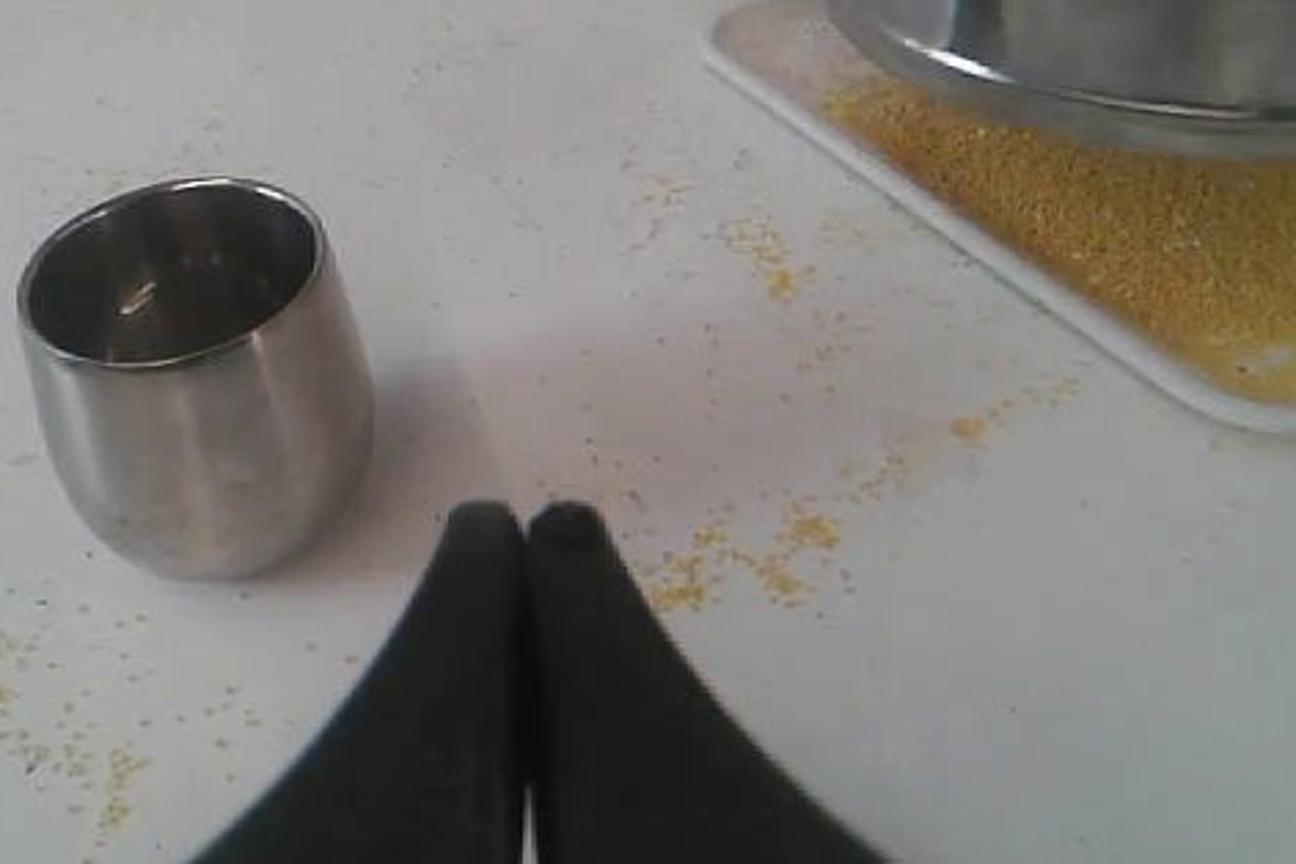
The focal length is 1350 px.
**How wide is the cup, for grasping purposes?**
0.068 m

**Which has more distance from the camera: the sieve or the tray?**
the tray

**Estimate how far from the lens the cup is.**
0.263 m

